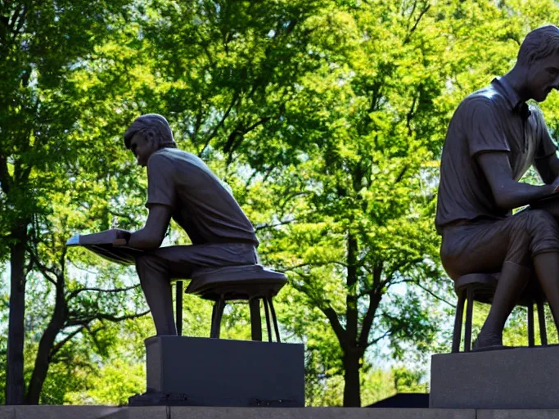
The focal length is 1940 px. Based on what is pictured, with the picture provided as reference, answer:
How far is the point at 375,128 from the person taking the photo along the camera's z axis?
39.2 metres

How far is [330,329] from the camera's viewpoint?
139 feet

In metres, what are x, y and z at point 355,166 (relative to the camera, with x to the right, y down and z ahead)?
(1.55, -0.87, 39.53)

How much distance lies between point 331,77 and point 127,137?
26632 mm

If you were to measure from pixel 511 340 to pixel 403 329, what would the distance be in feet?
12.5

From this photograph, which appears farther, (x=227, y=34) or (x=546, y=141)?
(x=227, y=34)

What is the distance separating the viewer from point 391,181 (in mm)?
37077

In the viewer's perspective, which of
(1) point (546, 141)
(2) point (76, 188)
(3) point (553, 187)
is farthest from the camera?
(2) point (76, 188)

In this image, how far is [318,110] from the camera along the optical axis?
130 feet

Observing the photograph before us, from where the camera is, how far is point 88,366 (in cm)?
4211

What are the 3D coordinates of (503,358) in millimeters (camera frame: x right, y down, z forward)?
(1182, 783, 10237)

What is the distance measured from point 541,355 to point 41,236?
2740 cm

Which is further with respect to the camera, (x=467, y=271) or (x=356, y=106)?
(x=356, y=106)

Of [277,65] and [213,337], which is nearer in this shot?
[213,337]

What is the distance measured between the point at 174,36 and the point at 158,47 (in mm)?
423

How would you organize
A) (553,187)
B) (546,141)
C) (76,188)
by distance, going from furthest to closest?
(76,188) → (546,141) → (553,187)

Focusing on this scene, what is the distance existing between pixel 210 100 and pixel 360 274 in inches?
193

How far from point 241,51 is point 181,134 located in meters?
2.07

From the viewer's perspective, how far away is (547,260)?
10131mm

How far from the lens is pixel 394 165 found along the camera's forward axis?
37350 mm

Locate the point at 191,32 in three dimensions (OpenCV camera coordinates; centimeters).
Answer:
(-178, -360, 3941)

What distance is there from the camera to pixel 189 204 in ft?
44.6

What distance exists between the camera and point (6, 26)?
37361 mm
